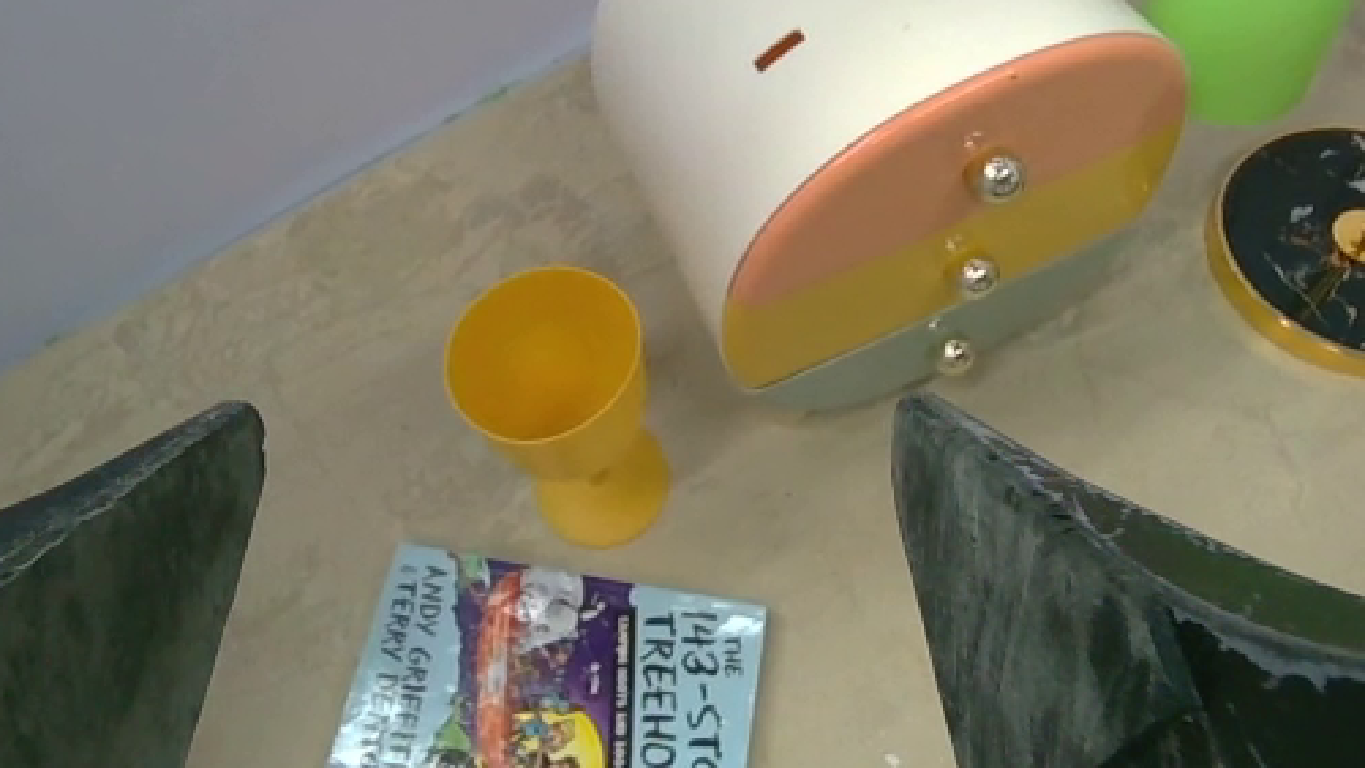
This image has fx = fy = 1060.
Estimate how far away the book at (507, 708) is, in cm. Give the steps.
Actual size ≈ 19.7 cm
Endpoints: (354, 681), (748, 752)
Apparent size = sqrt((748 - 354)^2 + (752 - 681)^2) = 400 px
Distance from the camera = focal length * actual size / apparent size = 1060 * 19.7 / 400 = 52.2 cm
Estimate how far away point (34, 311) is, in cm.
67.5
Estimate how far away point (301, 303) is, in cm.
67.7
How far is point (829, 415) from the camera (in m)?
0.59
